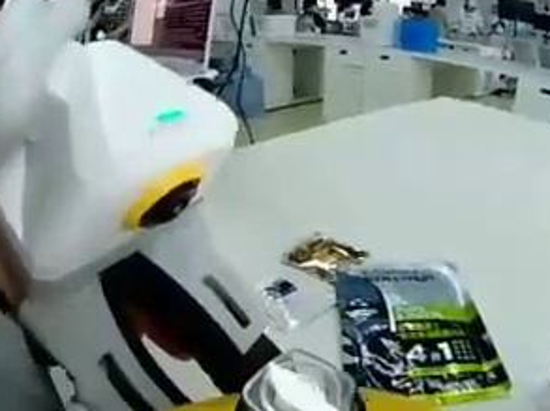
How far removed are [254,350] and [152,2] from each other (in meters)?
0.752

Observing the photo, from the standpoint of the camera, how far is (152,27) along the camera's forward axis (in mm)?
702

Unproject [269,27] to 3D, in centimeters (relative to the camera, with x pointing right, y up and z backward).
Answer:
(-7.6, 174.9, -360.0)

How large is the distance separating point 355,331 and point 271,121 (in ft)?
11.154

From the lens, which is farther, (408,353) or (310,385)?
(408,353)

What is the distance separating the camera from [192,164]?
10.2 cm

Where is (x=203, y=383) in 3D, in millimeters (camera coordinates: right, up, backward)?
(-50, -121, -247)

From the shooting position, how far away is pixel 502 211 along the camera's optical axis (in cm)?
44.6

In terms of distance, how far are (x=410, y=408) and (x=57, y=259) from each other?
0.102 meters

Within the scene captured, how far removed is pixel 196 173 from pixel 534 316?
0.315 metres

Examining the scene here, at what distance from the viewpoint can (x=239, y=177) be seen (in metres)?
0.566

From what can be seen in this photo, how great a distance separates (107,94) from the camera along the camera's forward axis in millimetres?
91

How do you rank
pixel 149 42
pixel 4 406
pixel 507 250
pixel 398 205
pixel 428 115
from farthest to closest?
pixel 428 115 > pixel 149 42 > pixel 398 205 > pixel 507 250 > pixel 4 406

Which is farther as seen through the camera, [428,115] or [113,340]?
[428,115]

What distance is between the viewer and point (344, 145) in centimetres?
68.4

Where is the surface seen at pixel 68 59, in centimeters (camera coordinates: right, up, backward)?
(-5.5, 3.9, -8.9)

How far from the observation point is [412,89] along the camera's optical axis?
252.7 cm

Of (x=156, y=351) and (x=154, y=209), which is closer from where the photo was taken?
(x=154, y=209)

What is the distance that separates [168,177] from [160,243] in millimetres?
60

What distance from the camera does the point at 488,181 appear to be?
1.749 ft

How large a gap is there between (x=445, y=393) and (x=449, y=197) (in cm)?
31.6

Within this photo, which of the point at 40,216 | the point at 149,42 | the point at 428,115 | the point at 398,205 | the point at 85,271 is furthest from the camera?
the point at 428,115

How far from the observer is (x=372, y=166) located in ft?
1.932
